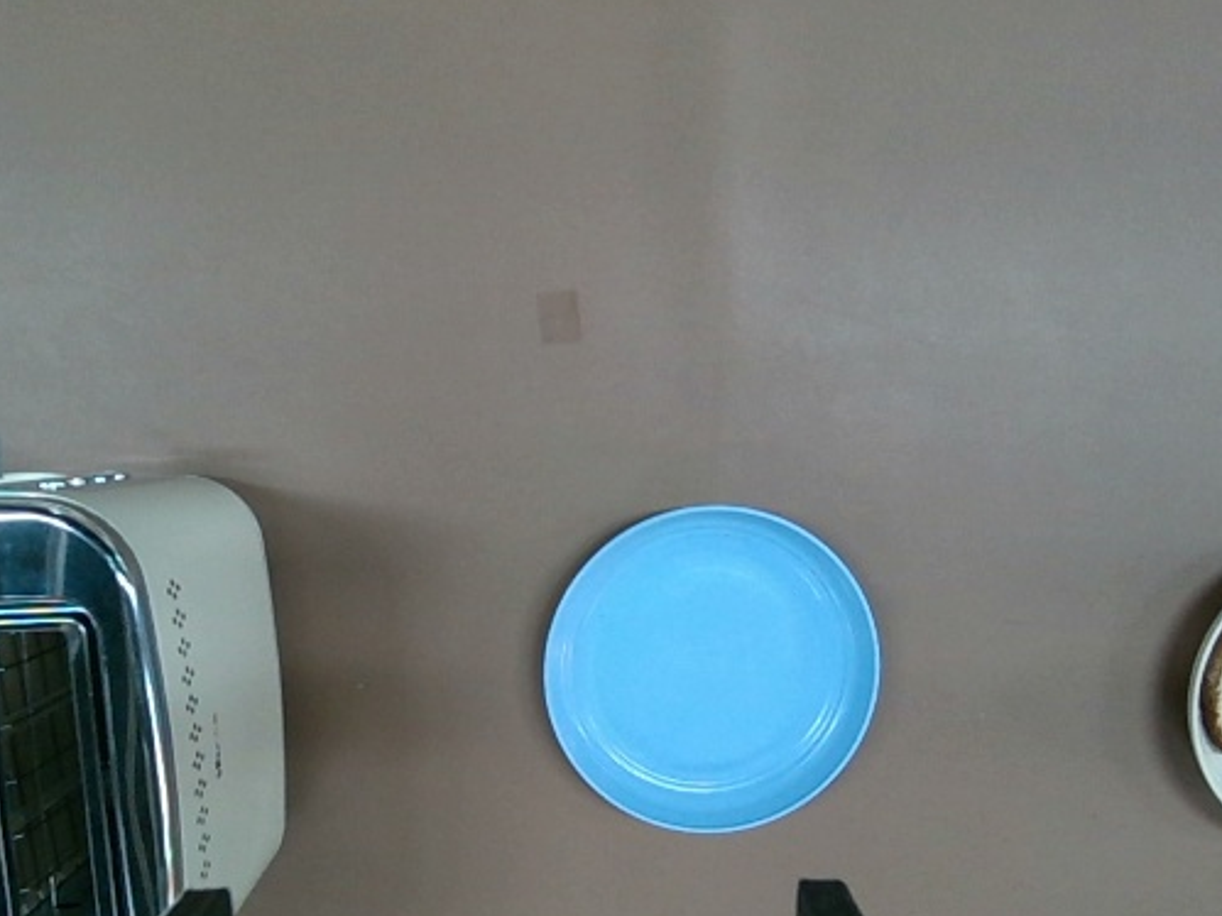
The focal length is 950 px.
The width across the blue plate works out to 19.8 centimeters.
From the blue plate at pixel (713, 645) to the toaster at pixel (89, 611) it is 33.9 centimeters.
